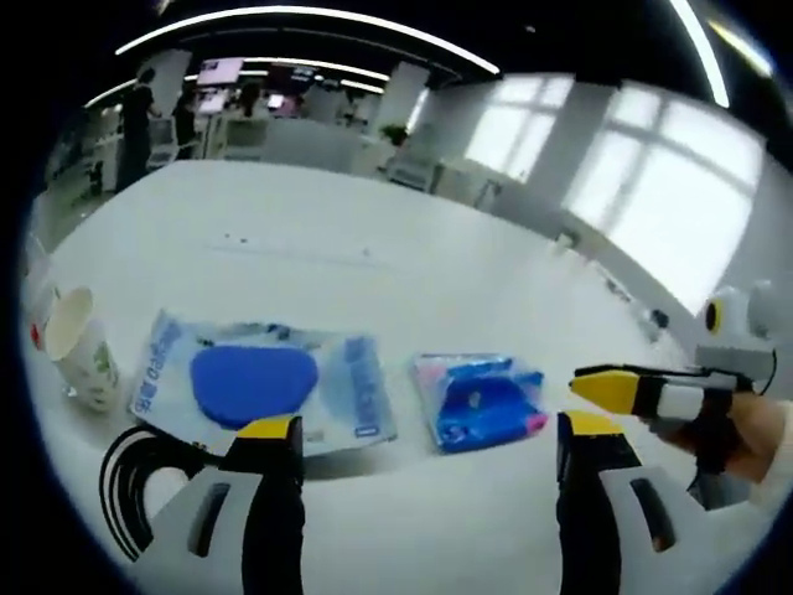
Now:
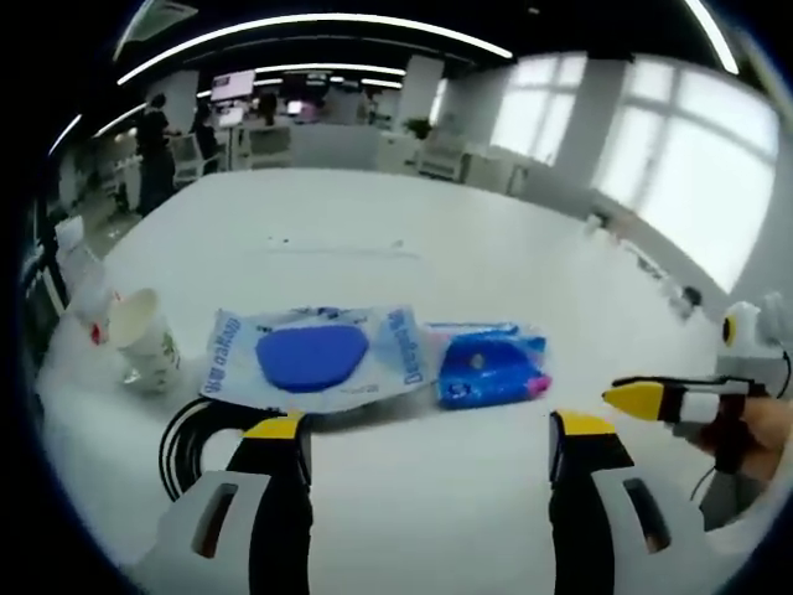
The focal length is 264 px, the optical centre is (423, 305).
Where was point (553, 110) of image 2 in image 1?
[532, 129]
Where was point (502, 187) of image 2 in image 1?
[472, 201]
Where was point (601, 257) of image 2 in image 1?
[572, 278]
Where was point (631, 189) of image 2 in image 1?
[603, 211]
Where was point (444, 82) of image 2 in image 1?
[426, 91]
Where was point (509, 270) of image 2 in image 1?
[481, 289]
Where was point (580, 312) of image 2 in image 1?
[554, 337]
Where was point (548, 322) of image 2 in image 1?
[525, 351]
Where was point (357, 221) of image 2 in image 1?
[321, 224]
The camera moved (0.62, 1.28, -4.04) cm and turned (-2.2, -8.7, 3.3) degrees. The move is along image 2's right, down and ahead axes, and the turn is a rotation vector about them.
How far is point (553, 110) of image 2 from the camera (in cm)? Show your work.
Match in image 1: (532, 129)
Lens distortion: too large to triangulate
Depth by eye ≈ 230.2 cm
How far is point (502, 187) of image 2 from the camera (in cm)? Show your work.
Match in image 1: (472, 201)
Lens distortion: too large to triangulate
Depth by eye ≈ 295.4 cm
